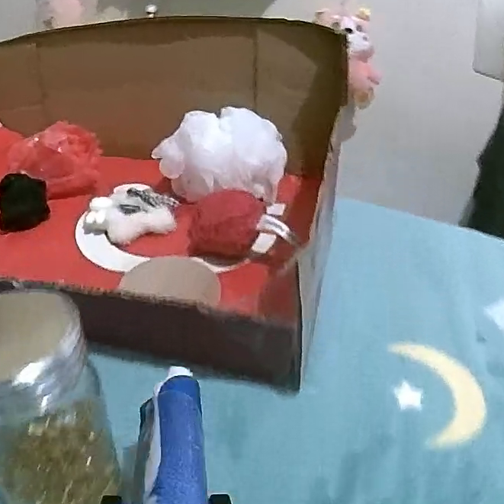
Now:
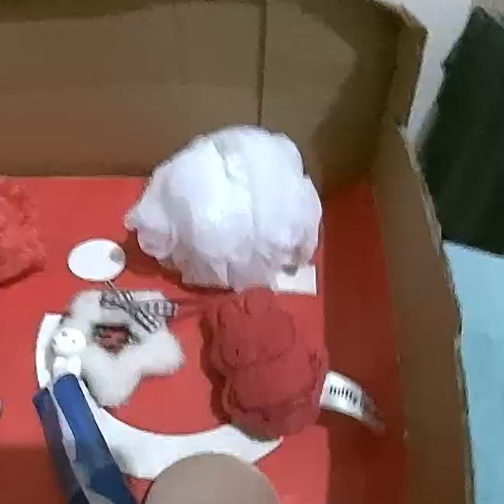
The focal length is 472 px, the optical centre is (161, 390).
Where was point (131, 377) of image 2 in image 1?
[137, 228]
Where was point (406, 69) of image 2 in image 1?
[343, 66]
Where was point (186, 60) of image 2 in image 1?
[208, 73]
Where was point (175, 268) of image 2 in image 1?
[183, 189]
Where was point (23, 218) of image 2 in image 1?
[89, 151]
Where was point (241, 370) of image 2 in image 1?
[206, 211]
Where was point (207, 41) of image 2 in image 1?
[221, 60]
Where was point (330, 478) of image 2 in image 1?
[266, 287]
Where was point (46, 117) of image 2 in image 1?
[116, 111]
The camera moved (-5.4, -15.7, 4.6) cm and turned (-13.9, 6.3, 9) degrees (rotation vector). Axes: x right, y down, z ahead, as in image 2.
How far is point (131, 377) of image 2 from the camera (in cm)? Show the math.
Match in image 1: (137, 228)
Lens distortion: too large to triangulate
Depth ~ 20.2 cm
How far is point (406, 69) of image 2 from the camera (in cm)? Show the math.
Match in image 1: (343, 66)
Lens distortion: too large to triangulate
Depth ~ 16.4 cm
